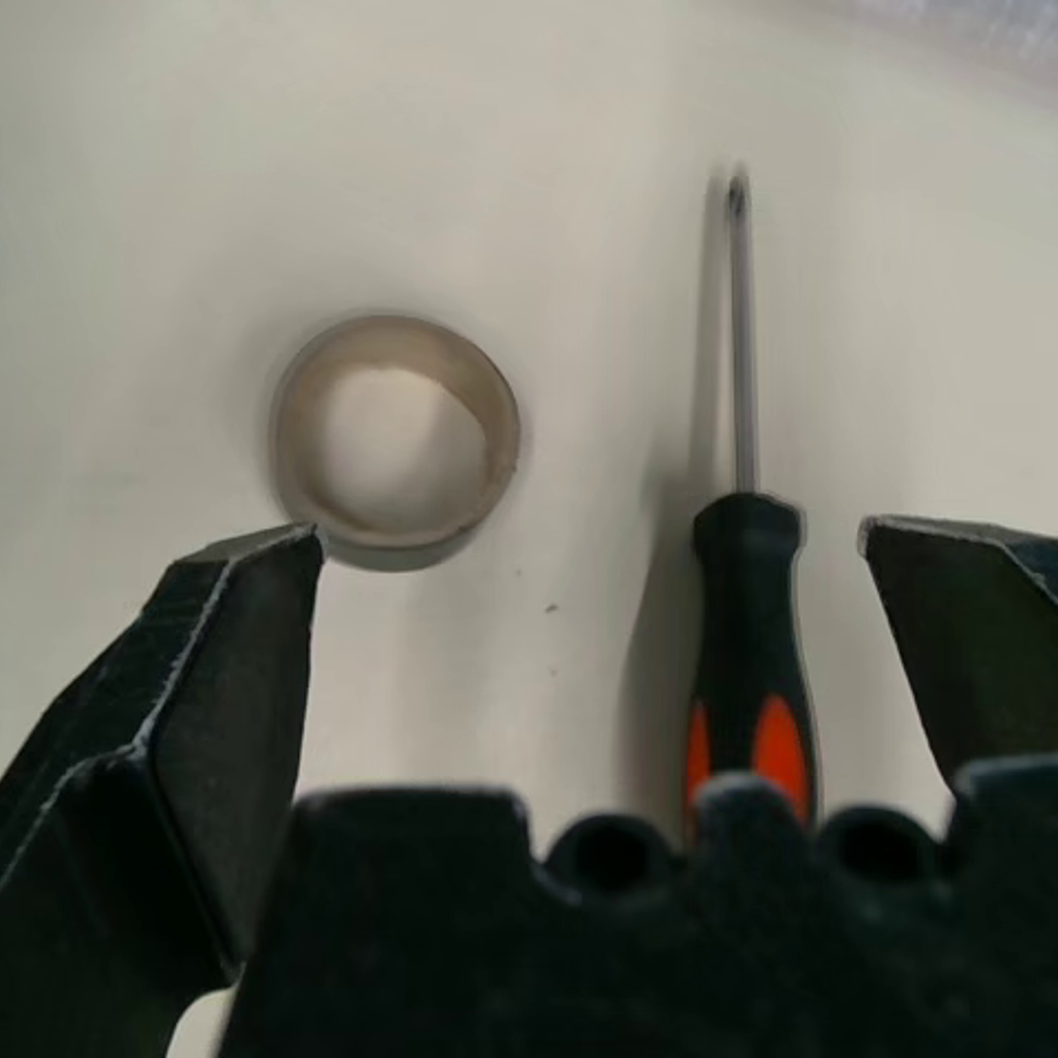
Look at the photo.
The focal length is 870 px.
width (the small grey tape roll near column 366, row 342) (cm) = 4.9
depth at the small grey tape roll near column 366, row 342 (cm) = 17.1
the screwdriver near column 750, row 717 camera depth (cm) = 16.9
